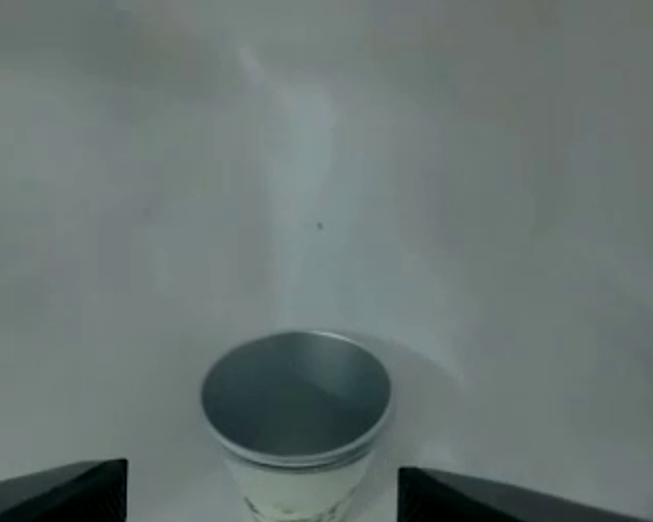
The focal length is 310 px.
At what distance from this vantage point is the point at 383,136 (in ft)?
0.977

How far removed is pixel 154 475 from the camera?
0.720ft

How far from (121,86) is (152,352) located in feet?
0.947

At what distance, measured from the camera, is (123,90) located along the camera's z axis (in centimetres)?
27.7

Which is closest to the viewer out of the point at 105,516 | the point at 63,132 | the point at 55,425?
the point at 105,516

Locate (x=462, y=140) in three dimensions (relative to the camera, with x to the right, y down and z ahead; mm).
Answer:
(126, -111, 287)

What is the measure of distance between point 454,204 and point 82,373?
1.303 ft

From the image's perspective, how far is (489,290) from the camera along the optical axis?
11.39 inches

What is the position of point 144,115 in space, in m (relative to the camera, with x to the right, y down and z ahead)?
(-0.178, -0.158, 0.282)

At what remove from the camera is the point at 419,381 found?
0.294 metres

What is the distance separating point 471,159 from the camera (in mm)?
287

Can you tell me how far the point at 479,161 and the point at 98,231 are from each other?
14.40 inches

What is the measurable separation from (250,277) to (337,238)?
0.096m

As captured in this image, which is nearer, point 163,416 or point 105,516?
point 105,516

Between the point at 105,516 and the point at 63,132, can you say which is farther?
the point at 63,132

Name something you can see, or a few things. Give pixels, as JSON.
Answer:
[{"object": "small paper cup", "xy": [298, 439]}]

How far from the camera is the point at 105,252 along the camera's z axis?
262 mm

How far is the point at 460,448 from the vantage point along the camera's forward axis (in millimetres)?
265
